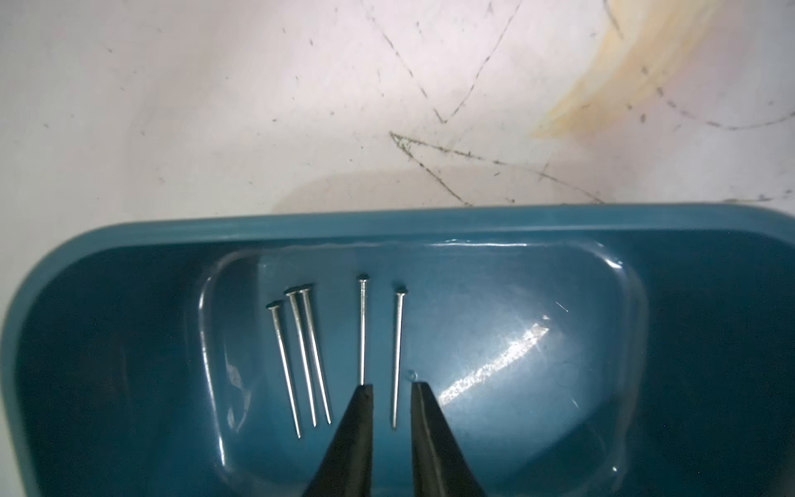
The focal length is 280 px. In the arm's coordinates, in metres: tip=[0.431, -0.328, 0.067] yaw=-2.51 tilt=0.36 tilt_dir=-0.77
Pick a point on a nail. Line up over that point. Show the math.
Nail: pixel (274, 306)
Spot straight below the gripper: (399, 340)
Offset right in the picture ≈ -0.061 m
Offset up in the picture ≈ 0.017 m
Picture right, in the arm's axes = (cos(yaw), sin(yaw)) = (cos(-2.51), sin(-2.51)) = (-0.807, -0.590)
Picture up, in the arm's axes = (-sin(yaw), cos(yaw)) = (0.590, -0.807)
Move = offset right × picture right + offset up × picture up = -0.061 × (-0.807, -0.590) + 0.017 × (0.590, -0.807) = (0.059, 0.022) m
New position = tip + move = (0.431, -0.328) + (0.059, 0.022) = (0.490, -0.306) m
Length of the move = √(0.059² + 0.022²) = 0.063 m
Lined up to begin with (within 0.02 m)? 0.063 ≥ 0.02, so no
